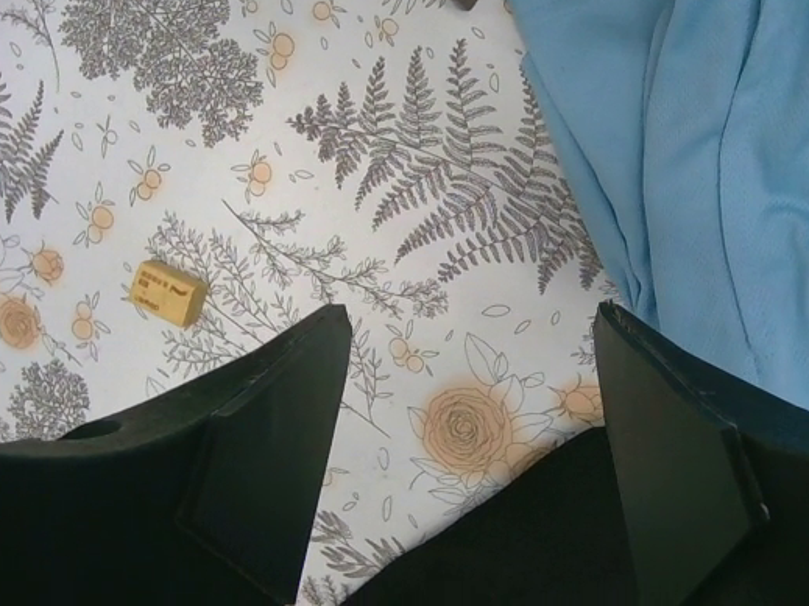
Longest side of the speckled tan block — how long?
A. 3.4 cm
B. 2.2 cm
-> A
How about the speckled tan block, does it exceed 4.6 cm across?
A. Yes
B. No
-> B
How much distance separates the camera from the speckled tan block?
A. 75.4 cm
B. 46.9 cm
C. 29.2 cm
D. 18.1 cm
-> C
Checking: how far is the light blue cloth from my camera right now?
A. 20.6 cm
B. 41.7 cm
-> A
